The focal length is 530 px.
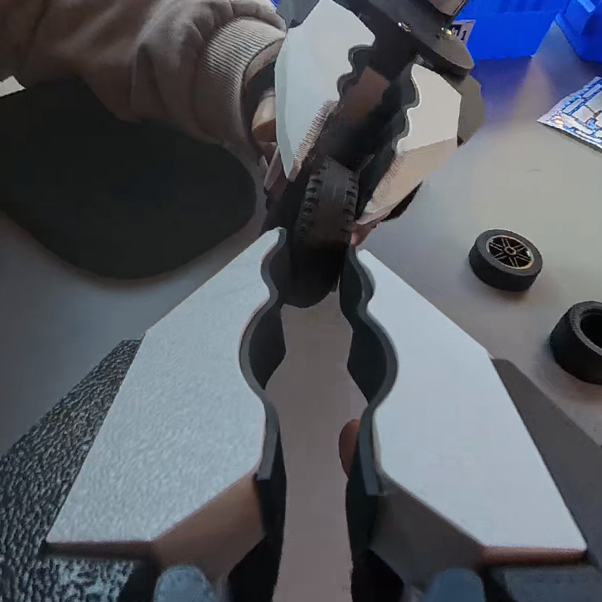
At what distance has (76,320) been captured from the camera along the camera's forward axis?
0.861ft

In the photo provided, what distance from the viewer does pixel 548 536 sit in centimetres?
6.3

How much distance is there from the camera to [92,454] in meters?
0.076

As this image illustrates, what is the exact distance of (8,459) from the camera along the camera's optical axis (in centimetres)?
7.6

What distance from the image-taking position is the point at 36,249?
0.951ft

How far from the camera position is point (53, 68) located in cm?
35.4

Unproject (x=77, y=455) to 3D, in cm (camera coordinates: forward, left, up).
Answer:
(7.6, 3.1, -2.2)

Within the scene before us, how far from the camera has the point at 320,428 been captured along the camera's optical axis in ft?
0.790

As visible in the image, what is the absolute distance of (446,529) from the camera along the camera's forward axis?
6.5 cm

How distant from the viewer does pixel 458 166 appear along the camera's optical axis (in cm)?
40.3
